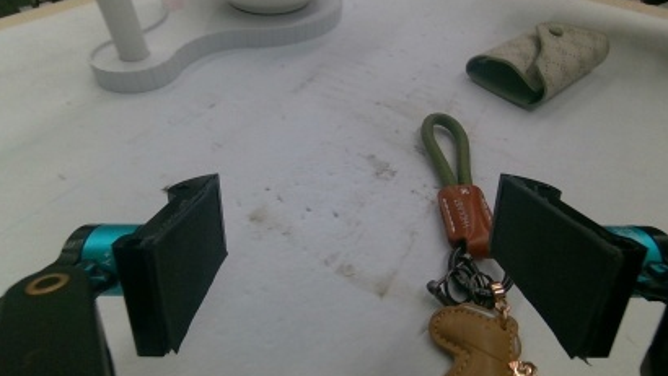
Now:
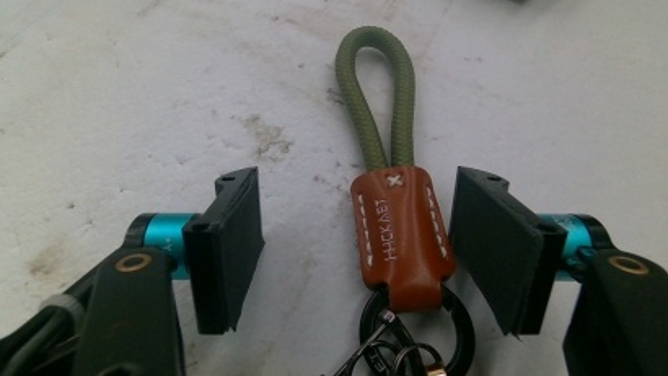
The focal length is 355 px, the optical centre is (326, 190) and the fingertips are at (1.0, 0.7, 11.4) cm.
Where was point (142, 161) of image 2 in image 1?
[307, 171]
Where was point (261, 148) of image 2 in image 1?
[378, 172]
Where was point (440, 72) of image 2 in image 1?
[482, 144]
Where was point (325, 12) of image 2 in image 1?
[408, 103]
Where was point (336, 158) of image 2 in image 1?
[424, 182]
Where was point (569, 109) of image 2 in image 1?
[563, 172]
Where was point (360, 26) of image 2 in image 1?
[434, 112]
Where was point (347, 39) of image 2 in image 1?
[428, 118]
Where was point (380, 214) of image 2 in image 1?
[458, 206]
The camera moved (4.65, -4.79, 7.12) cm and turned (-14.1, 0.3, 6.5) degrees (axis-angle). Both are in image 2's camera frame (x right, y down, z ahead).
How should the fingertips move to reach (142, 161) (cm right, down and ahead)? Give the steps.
Match in image 1: (307, 171)
Lens distortion: small
Corrected for the turn = (307, 171) rotated by (14.1, -0.3, -6.5) degrees = (297, 83)
Shift in x = 297 - 142 = 155 px
Pixels from centre = 297 - 326 = -29 px
Depth = (focal length · move right - pixels from centre · move ahead) / shift = (355 · 4.65 - (-29) · 7.12) / 155 = (1650.75 - (-206.48)) / 155 = 1857.23 / 155 = 12.0 cm
Right of the camera = (x - centre x) · depth / focal length = (142 - 326) · 12.0 / 355 = -6.2 cm
Down from the camera = (y - centre y) · depth / focal length = (161 - 190) · 12.0 / 355 = -1.0 cm
Offset = (right, down, depth) - fingertips = (-6.2, -1.0, 12.0) - (1.0, 0.7, 11.4) = (-7.2, -1.7, 0.6) cm
Between the fingers? no
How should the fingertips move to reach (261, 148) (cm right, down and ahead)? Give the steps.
Match in image 1: (378, 172)
Lens distortion: small
Corrected for the turn = (378, 172) rotated by (14.1, -0.3, -6.5) degrees = (371, 76)
Shift in x = 371 - 261 = 110 px
Pixels from centre = 371 - 326 = 45 px
Depth = (focal length · move right - pixels from centre · move ahead) / shift = (355 · 4.65 - 45 · 7.12) / 110 = (1650.75 - 320.4) / 110 = 1330.35 / 110 = 12.1 cm
Right of the camera = (x - centre x) · depth / focal length = (261 - 326) · 12.1 / 355 = -2.2 cm
Down from the camera = (y - centre y) · depth / focal length = (148 - 190) · 12.1 / 355 = -1.4 cm
Offset = (right, down, depth) - fingertips = (-2.2, -1.4, 12.1) - (1.0, 0.7, 11.4) = (-3.2, -2.1, 0.7) cm
Between the fingers? no
